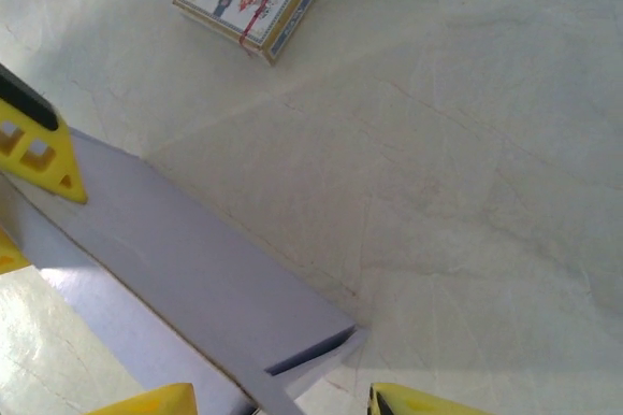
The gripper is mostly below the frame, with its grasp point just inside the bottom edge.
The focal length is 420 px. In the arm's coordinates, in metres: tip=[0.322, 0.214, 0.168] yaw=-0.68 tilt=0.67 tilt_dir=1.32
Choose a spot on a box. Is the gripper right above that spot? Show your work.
Box: at (259, 18)
Where the gripper would land: (367, 345)
Gap right in the picture ≈ -0.055 m
Gap up in the picture ≈ 0.202 m
Picture right, in the arm's axes = (cos(yaw), sin(yaw)) = (cos(-0.68), sin(-0.68)) = (0.778, -0.629)
Picture up, in the arm's axes = (-sin(yaw), cos(yaw)) = (0.629, 0.778)
Move = gap right × picture right + gap up × picture up = -0.055 × (0.778, -0.629) + 0.202 × (0.629, 0.778) = (0.084, 0.192) m
New position = tip + move = (0.322, 0.214) + (0.084, 0.192) = (0.406, 0.406) m
Length of the move = √(0.084² + 0.192²) = 0.210 m
Lined up (within 0.02 m)? 0.210 ≥ 0.02, so no
